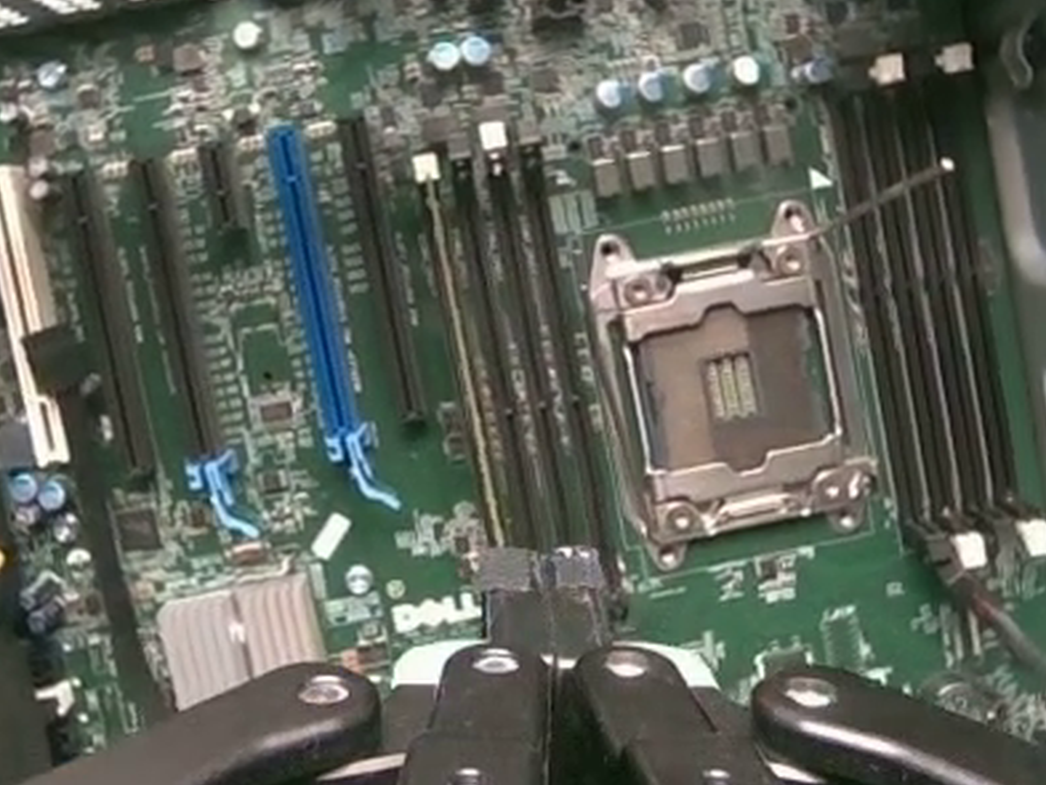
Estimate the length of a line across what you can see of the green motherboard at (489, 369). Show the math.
Real span ≈ 30.1 cm
Edges: (21, 479), (1001, 251)
Apparent span = √((1001 − 21)² + (479 − 251)²) = 1006 px
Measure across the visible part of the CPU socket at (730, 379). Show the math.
Real span ≈ 8.3 cm
Edges: (708, 252), (756, 524)
Apparent span = √((756 − 708)² + (524 − 252)²) = 276 px
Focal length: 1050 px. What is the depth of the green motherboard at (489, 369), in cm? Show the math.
Distance from the camera = focal length × real span / apparent span = 1050 × 30.1 / 1006 = 31.4 cm
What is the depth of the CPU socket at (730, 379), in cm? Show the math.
Distance from the camera = focal length × real span / apparent span = 1050 × 8.3 / 276 = 31.6 cm
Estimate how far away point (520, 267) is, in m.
0.310
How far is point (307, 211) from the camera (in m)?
0.301
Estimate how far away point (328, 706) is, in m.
0.098
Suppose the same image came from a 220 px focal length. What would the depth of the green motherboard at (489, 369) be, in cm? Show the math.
Distance from the camera = focal length × real span / apparent span = 220 × 30.1 / 1006 = 6.6 cm
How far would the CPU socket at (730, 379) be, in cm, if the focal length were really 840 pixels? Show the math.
Distance from the camera = focal length × real span / apparent span = 840 × 8.3 / 276 = 25.3 cm
